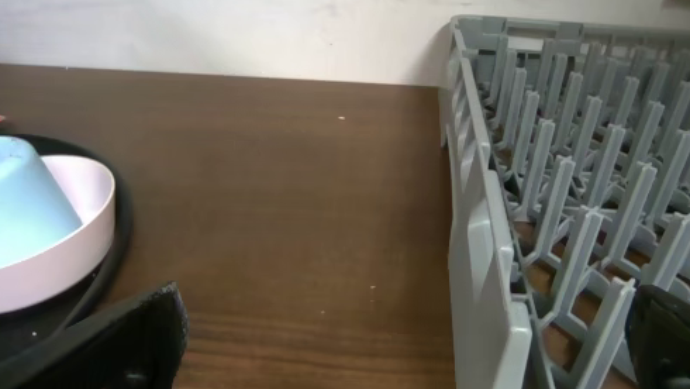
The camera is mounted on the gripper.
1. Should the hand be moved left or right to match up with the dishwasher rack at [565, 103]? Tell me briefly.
Right, as far as I can tell.
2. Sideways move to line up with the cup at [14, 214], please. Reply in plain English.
22.6cm to the left to line up with the cup at [14, 214].
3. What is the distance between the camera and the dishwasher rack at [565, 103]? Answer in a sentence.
It's roughly 49.3cm from the lens.
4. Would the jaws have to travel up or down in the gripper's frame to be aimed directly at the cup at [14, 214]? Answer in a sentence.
In the gripper's frame, pointing straight at the cup at [14, 214] requires the gripper to move down.
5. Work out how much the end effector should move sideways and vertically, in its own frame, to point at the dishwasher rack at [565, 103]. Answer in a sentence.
To line the gripper up with the dishwasher rack at [565, 103] in its own frame, it should move 17.6cm to the right and 10.0cm down.
